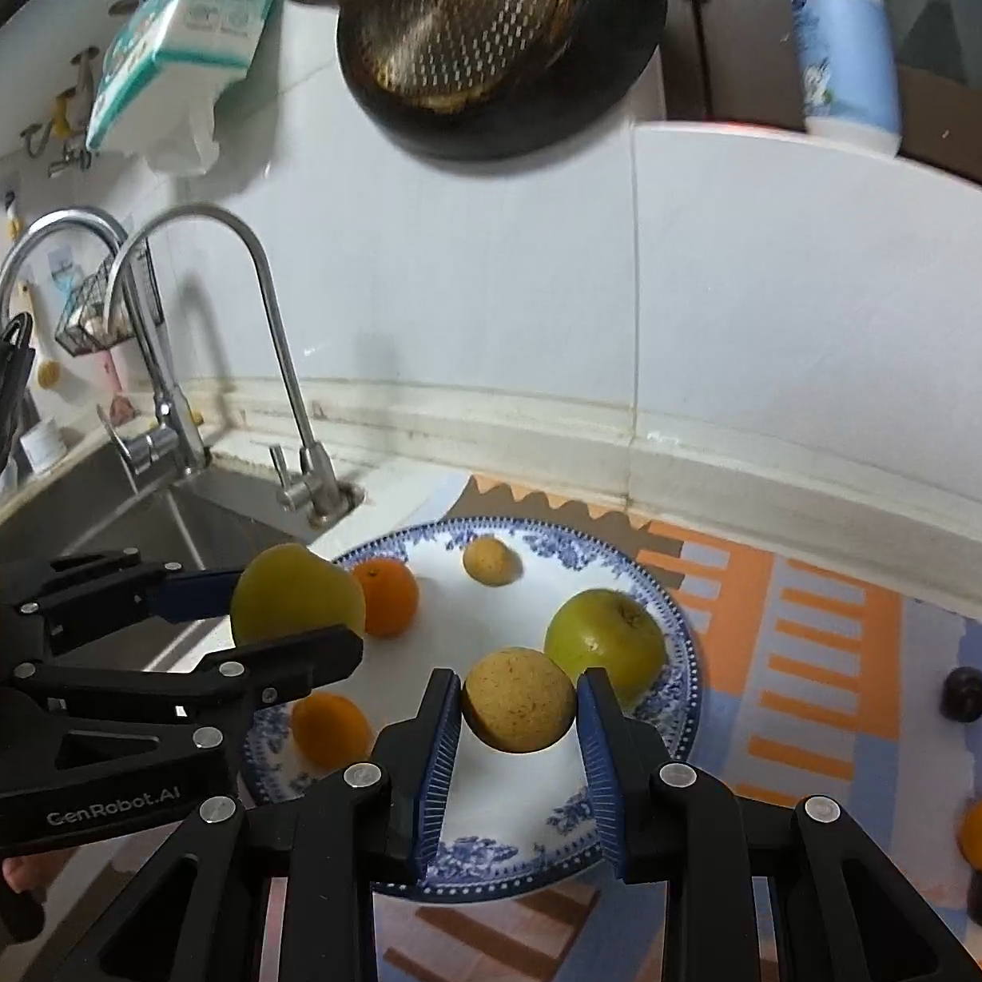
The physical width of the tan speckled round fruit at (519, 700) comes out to 26 mm.
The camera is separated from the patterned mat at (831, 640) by 217 mm.
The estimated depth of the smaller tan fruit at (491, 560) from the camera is 263 mm.
